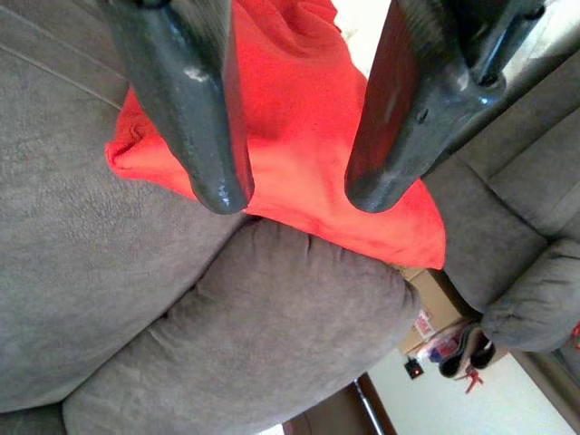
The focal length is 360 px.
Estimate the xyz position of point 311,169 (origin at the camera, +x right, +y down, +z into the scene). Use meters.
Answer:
(0.013, -0.033, 0.248)

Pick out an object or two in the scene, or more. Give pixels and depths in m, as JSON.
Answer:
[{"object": "pillow", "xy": [299, 127], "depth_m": 0.244}]

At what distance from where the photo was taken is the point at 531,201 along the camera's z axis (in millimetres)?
854

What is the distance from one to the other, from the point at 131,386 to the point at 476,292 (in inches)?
30.99

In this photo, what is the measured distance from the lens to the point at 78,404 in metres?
0.528

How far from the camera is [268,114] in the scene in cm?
24.2

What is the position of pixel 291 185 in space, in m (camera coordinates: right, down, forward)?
(-0.001, -0.021, 0.245)

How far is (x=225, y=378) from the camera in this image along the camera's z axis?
0.419 meters

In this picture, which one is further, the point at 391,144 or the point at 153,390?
the point at 153,390

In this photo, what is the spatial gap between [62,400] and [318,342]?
1.443ft

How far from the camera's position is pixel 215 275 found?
1.325ft

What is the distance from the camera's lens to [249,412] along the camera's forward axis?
0.456 m

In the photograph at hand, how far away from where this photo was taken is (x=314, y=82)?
0.927 feet

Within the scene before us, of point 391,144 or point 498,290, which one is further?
point 498,290

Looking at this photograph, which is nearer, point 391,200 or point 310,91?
point 391,200

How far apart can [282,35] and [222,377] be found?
38.6 cm

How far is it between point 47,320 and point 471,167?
99.5cm

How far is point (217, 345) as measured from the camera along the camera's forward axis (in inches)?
15.86
